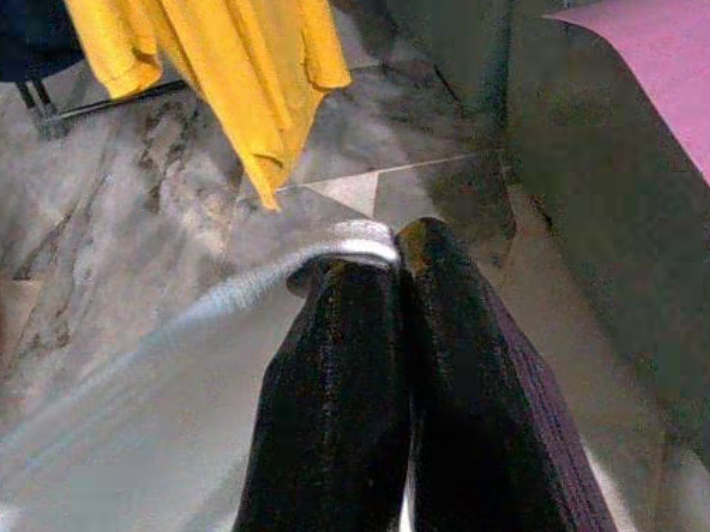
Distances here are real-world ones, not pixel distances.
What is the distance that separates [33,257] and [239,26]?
0.583 m

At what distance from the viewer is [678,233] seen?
50.1 centimetres

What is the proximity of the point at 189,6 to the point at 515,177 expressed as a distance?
0.590 meters

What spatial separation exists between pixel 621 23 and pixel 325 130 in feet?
2.081

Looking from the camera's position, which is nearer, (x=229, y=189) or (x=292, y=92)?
(x=292, y=92)

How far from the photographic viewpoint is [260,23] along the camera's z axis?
2.175 feet

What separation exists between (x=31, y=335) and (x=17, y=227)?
23.1 centimetres

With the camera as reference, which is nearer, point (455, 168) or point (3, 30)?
point (3, 30)

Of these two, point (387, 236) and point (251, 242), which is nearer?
point (387, 236)

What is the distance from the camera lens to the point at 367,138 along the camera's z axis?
1.037m

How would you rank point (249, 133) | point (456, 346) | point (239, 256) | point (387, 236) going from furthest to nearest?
point (239, 256), point (249, 133), point (387, 236), point (456, 346)

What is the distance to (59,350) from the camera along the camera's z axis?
34.04 inches

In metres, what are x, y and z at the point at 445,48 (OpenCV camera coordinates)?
(0.156, -0.373, 0.970)

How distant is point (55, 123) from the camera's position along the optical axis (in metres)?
1.091

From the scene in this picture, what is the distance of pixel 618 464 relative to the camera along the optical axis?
72.3 cm

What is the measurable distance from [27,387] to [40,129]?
57.0 centimetres

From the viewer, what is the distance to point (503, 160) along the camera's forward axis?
976 mm

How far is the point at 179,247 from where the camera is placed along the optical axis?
94.3 cm

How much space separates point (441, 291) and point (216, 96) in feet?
2.122

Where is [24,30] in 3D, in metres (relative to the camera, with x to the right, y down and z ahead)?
(-0.324, -0.231, 0.544)

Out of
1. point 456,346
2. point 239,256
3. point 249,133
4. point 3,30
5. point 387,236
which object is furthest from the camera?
point 239,256

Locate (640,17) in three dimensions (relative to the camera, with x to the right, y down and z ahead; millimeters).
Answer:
(249, -217, 494)

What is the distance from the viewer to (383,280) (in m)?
0.077
